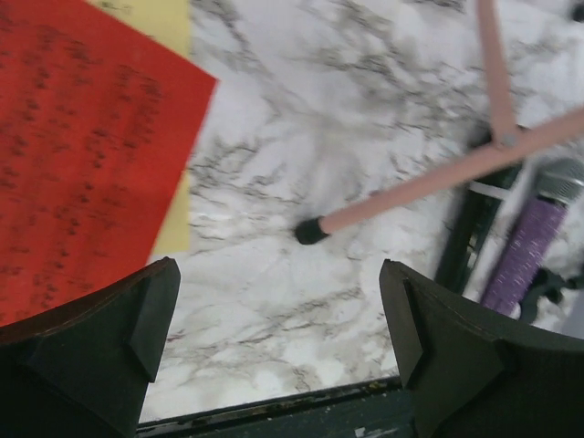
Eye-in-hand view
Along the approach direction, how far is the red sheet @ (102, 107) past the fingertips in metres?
0.090 meters.

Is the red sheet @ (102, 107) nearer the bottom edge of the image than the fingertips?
No.

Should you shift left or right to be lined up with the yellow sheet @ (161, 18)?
Left.

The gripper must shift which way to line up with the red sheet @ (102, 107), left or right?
Left.

